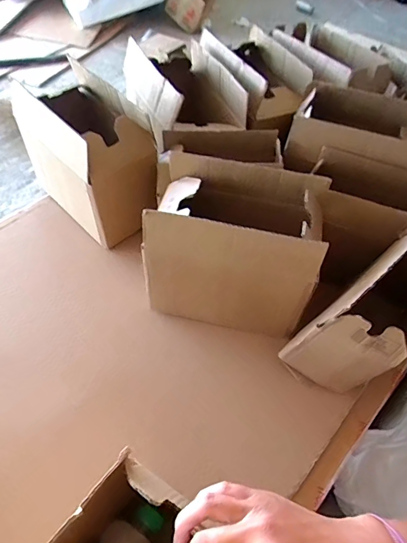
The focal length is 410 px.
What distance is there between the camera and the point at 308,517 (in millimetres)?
298

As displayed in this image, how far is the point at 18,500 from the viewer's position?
58.1 centimetres

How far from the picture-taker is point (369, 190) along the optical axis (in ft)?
2.234

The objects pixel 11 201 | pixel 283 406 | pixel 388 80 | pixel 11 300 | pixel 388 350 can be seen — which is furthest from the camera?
pixel 11 201

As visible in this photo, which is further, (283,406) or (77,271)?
(77,271)

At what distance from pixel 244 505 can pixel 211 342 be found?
0.354 m

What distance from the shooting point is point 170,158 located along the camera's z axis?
0.568 metres

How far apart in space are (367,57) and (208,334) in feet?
2.129

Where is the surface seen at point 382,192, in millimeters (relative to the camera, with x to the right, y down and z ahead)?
(293, -130, 664)

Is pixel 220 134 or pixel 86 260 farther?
pixel 86 260

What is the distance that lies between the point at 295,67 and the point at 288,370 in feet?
1.760

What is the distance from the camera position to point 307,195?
20.44 inches

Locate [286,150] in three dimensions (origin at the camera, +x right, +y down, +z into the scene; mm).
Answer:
(137, -197, 665)

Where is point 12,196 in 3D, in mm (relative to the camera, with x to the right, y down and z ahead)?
(-890, -349, 1892)

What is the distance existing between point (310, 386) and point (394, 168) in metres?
0.345

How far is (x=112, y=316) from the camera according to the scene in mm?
665

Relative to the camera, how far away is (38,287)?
68.7 centimetres

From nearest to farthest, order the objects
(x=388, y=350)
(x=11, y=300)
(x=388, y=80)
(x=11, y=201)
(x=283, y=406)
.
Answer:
(x=388, y=350) < (x=283, y=406) < (x=11, y=300) < (x=388, y=80) < (x=11, y=201)

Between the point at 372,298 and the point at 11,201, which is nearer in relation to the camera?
the point at 372,298

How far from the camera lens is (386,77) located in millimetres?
774

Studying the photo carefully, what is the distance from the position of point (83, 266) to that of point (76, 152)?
201mm

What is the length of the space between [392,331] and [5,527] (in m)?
0.570

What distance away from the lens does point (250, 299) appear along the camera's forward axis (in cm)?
57.8
